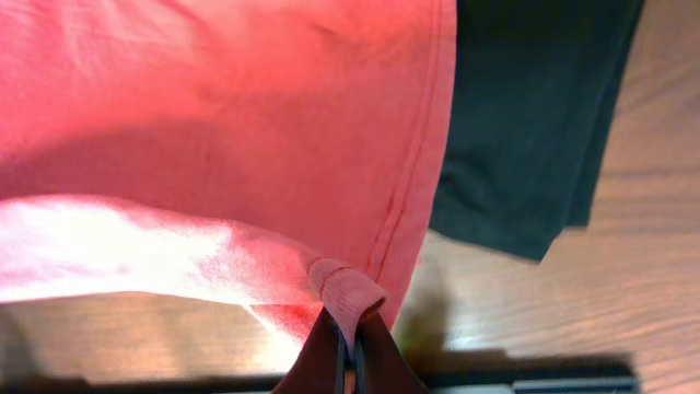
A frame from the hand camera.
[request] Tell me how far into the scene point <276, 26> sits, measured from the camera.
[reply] 0.286 m
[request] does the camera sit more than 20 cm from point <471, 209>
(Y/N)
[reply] Y
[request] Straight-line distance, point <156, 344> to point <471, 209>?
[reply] 0.388 m
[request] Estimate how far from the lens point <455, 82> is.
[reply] 0.303 m
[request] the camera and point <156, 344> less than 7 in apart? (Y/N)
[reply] N
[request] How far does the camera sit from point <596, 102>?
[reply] 0.288 m
